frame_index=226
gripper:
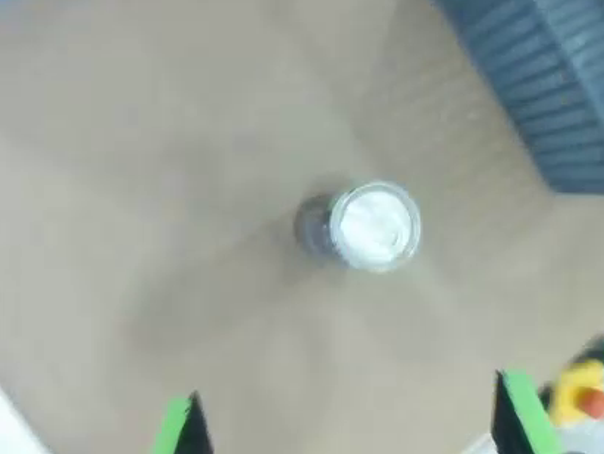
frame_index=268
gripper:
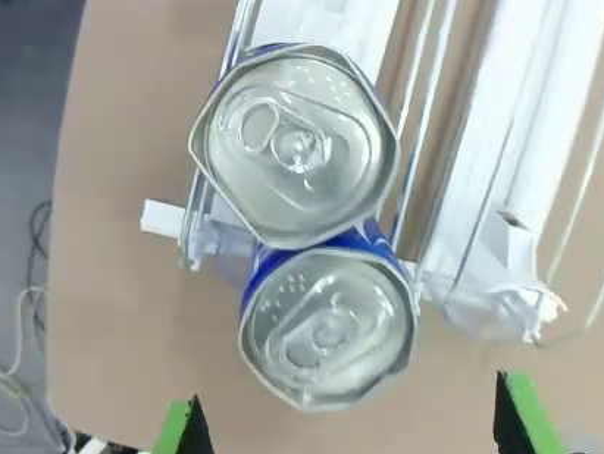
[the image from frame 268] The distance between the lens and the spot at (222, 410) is 32.0 cm.
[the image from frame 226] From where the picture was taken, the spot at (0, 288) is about 39.9 cm away.
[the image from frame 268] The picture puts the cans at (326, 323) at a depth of 14.7 cm.
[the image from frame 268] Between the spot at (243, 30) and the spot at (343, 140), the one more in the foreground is the spot at (343, 140).
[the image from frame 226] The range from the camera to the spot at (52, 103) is 40.8 cm.
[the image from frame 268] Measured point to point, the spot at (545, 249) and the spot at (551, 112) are 8.2 cm apart.
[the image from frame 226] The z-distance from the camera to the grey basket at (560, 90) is 39.0 cm.
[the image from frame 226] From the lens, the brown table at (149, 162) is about 42.4 cm away.
